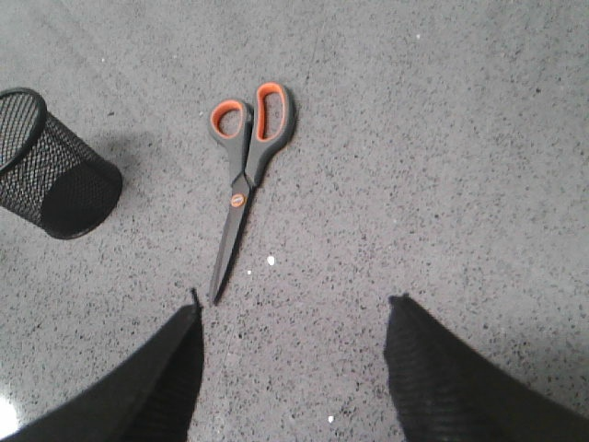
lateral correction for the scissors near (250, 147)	left
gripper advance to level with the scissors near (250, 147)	26 centimeters
